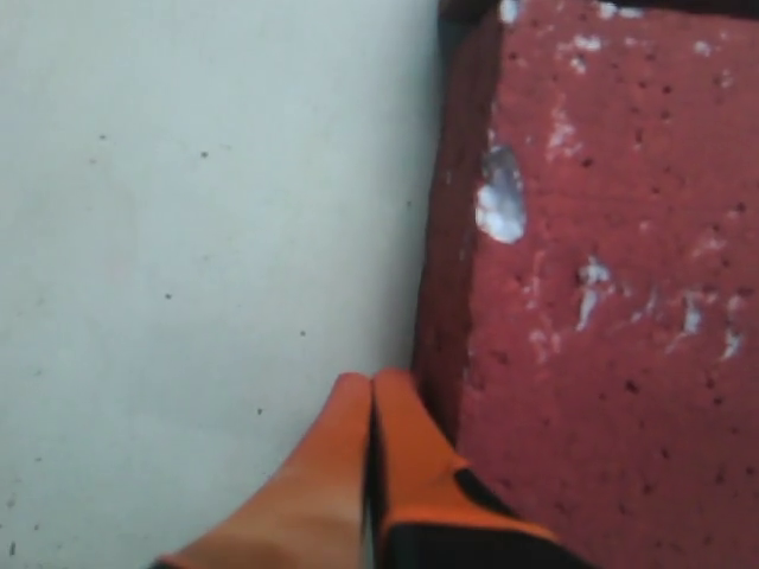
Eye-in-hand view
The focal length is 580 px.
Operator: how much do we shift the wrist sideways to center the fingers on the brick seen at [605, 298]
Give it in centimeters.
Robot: 4.0 right
